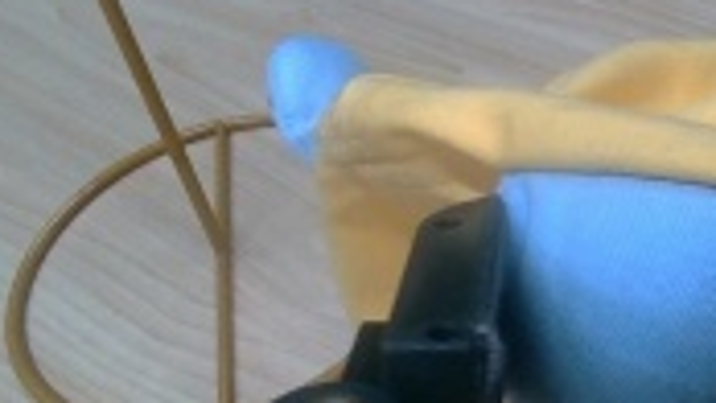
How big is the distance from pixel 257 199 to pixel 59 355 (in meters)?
0.092

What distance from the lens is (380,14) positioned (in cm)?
45.1

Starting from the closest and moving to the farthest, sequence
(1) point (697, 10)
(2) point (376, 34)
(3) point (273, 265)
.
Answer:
1. (3) point (273, 265)
2. (1) point (697, 10)
3. (2) point (376, 34)

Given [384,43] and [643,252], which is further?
[384,43]

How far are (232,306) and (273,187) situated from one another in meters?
0.062

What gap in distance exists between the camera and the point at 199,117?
0.419m

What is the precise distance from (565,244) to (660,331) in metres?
0.016

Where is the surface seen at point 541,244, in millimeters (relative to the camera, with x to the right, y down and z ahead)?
(22, 5, 103)

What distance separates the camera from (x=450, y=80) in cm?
40.1

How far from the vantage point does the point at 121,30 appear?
11.24 inches

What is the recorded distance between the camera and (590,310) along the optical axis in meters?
0.094

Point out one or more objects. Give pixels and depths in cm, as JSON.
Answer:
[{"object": "light-blue underside", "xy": [635, 302], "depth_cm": 9.1}]

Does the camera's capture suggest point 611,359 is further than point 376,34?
No

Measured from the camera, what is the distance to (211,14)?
1.580ft

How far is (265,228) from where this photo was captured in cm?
35.6

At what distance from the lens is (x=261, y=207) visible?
0.366 meters

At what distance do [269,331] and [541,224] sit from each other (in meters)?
0.223

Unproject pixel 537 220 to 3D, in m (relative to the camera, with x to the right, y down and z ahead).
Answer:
(0.022, 0.002, 0.107)
